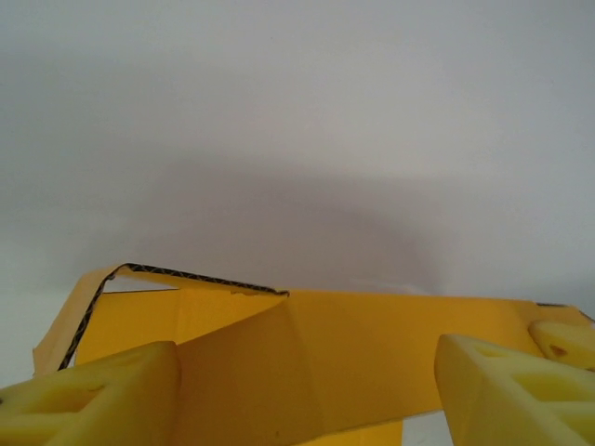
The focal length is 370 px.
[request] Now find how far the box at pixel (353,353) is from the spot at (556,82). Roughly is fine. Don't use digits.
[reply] Fifty centimetres
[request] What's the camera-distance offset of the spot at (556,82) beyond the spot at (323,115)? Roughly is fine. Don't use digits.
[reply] Fourteen centimetres
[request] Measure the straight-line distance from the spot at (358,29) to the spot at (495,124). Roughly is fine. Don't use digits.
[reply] Eighteen centimetres
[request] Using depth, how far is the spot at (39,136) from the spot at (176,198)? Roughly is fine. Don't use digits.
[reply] Nine centimetres
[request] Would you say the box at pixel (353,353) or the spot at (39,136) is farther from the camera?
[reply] The spot at (39,136)
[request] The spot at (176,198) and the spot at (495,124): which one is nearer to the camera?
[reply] The spot at (176,198)
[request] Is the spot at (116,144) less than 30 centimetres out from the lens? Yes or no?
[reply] Yes
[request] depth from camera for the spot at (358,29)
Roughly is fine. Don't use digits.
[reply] Thirty-four centimetres
